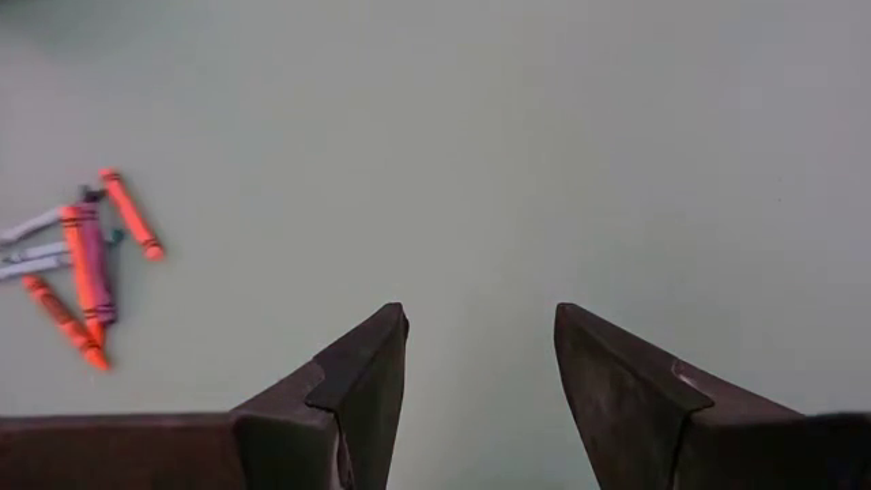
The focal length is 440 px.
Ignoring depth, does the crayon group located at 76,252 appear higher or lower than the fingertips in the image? The crayon group located at 76,252 is higher in the image.
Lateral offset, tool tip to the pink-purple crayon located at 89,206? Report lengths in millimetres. Probably 237 millimetres to the left.
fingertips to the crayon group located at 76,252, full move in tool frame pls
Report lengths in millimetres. Move the gripper 236 millimetres to the left, 39 millimetres down and 156 millimetres forward.
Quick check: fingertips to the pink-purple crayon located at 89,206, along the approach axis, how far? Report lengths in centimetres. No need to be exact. Something like 18 centimetres.
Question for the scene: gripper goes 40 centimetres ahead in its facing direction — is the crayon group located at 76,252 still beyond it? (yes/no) no
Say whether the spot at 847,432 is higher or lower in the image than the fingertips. In the image, the spot at 847,432 appears lower than the fingertips.
